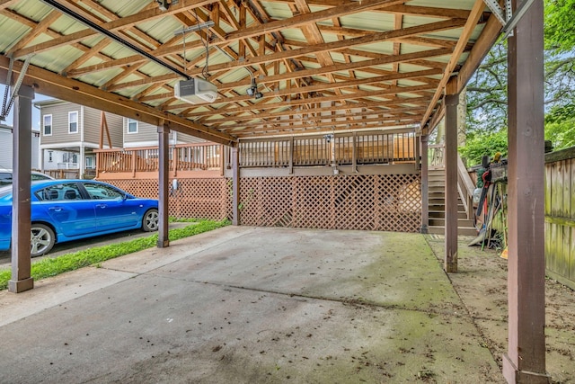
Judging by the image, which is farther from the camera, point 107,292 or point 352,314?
point 107,292

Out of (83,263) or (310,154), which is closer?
(83,263)

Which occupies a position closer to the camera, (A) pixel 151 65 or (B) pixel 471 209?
(A) pixel 151 65

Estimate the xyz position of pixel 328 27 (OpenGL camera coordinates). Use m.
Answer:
(0.53, 2.13, -3.59)

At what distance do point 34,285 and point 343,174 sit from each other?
6.57 meters

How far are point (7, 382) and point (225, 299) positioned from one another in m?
1.68

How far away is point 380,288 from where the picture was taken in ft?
10.8

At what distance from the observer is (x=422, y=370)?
180 centimetres

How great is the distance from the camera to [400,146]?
7.42 meters

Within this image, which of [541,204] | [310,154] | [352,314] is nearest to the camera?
[541,204]

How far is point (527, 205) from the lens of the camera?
1704 millimetres

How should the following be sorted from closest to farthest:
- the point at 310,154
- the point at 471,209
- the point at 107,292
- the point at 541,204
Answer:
1. the point at 541,204
2. the point at 107,292
3. the point at 471,209
4. the point at 310,154

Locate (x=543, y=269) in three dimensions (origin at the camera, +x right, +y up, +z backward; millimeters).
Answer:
(1554, -470, -1684)

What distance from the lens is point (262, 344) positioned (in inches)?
83.7

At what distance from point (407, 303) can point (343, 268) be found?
1.32 m

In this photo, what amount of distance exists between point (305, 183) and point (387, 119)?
9.14 feet

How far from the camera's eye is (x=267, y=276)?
3.77 m

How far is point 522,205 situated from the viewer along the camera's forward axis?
5.63 ft

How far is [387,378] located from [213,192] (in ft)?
26.4

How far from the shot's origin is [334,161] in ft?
25.6

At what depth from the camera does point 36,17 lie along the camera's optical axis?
109 inches

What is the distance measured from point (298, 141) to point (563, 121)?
6581mm

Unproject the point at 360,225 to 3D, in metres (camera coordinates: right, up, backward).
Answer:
(1.99, -0.90, -7.53)
